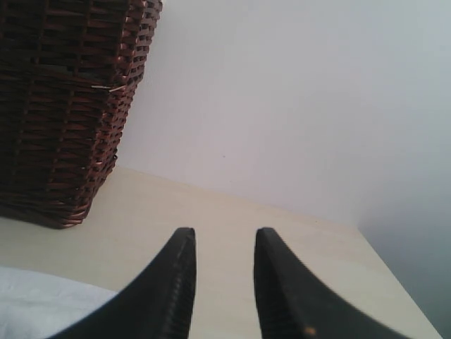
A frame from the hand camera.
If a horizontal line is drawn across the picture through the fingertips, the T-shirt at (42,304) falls below it.
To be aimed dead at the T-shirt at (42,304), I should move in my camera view down.
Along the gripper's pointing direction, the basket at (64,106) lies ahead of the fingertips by 30.4 centimetres.
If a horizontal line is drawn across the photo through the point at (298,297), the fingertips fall above it.
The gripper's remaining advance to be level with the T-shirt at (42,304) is 16.7 centimetres.
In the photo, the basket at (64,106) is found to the left of the gripper.
